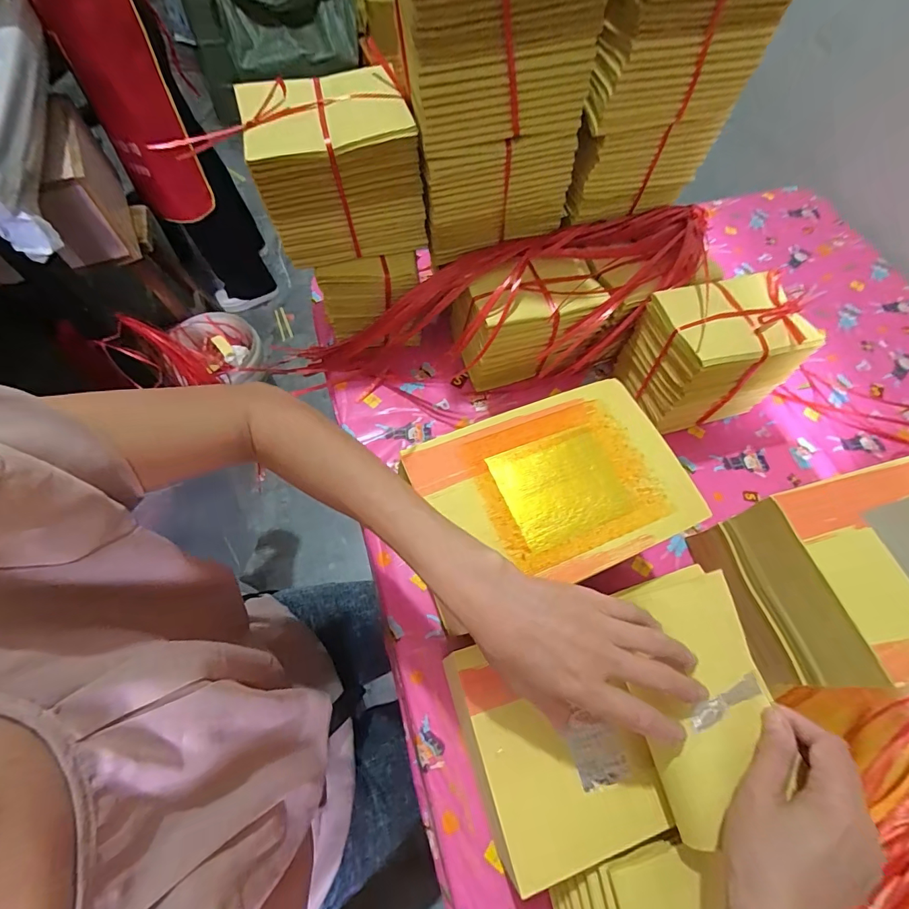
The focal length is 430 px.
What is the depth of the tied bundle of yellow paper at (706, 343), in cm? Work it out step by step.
Edge pixels: (638, 404), (781, 286)
Physical size ≈ 23.7 cm
Size in pixels = sqrt((781 - 638)^2 + (404 - 286)^2) = 185 px
Depth = focal length * physical size / size in pixels = 430 * 23.7 / 185 = 55.1 cm
